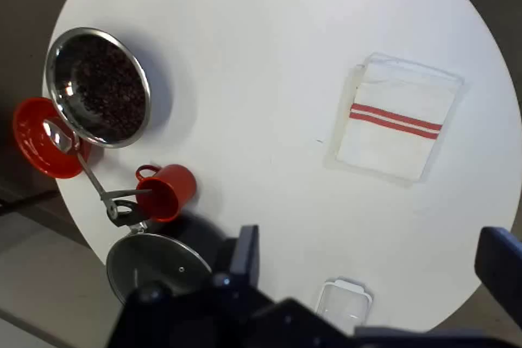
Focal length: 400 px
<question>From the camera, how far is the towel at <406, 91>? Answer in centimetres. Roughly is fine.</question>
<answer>62 cm.</answer>
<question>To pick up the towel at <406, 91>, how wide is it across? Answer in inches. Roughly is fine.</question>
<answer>Maybe 6 in.</answer>
